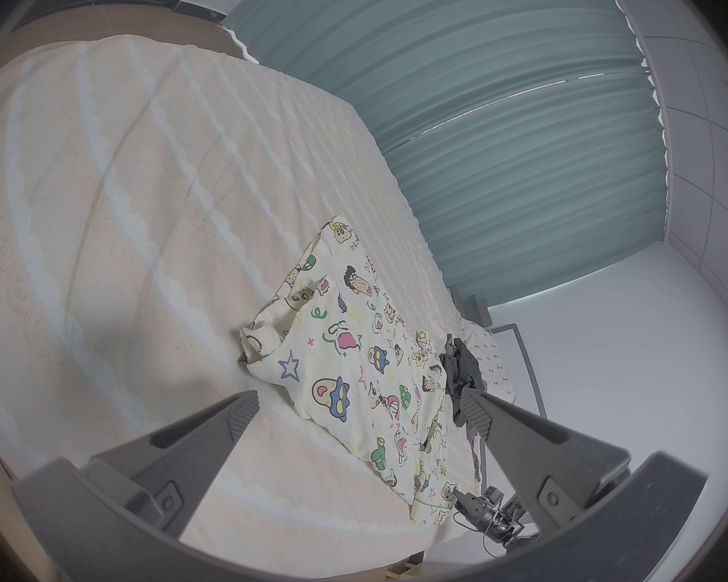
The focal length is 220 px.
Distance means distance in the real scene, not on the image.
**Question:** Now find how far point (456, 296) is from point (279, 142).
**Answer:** Approximately 195.6 centimeters

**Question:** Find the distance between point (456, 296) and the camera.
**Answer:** Approximately 194.6 centimeters

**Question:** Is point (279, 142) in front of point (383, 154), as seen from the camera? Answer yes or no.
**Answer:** Yes

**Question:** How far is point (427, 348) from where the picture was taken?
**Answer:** Approximately 54.3 centimeters

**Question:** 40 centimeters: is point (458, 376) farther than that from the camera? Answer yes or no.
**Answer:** Yes

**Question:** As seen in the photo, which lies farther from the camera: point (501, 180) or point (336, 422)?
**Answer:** Point (501, 180)

